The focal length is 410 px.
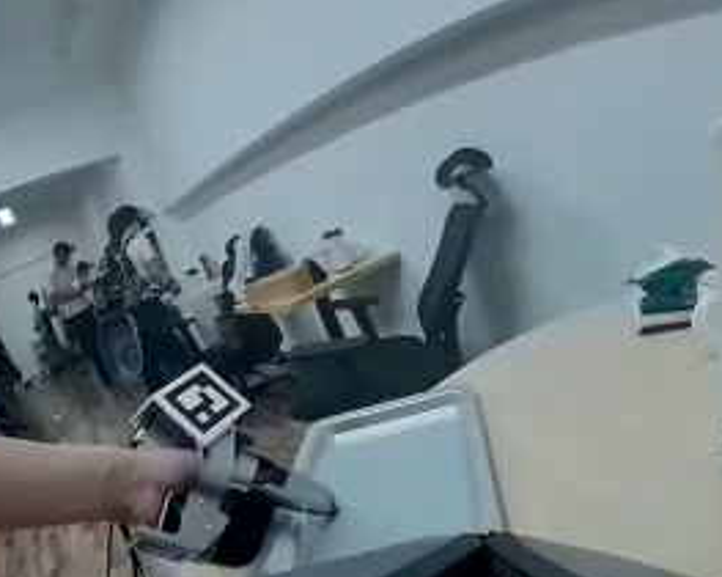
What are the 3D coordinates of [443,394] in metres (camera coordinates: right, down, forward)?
(0.099, 0.132, 0.501)

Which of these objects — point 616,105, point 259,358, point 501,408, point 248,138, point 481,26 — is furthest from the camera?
point 259,358

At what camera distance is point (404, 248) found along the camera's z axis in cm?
188.0

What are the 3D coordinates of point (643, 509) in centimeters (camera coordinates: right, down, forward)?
(20.6, 16.8, 23.6)

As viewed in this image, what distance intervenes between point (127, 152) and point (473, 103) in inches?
156.13

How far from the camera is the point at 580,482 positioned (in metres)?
0.293

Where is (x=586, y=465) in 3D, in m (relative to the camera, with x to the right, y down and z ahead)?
(0.193, 0.158, 0.308)

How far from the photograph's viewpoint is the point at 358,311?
5.715ft

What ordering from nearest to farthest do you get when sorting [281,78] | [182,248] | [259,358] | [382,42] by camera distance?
[382,42] → [281,78] → [259,358] → [182,248]

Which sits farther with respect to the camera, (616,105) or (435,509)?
(616,105)

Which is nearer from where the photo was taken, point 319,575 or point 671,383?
point 319,575

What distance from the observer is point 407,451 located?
436mm

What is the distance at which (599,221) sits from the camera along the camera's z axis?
45.56 inches

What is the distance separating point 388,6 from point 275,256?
5.724ft

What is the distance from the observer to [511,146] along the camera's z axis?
131.6 cm

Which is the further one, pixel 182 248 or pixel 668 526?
pixel 182 248

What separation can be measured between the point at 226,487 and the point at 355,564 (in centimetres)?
28.6

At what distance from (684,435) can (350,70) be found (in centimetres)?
166.9

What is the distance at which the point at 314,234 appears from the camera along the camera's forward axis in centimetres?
238.1

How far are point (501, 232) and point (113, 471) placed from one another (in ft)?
4.568

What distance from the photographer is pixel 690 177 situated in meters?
0.901

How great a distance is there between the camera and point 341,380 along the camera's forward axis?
128.7 cm

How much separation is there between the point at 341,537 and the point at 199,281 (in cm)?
378.2
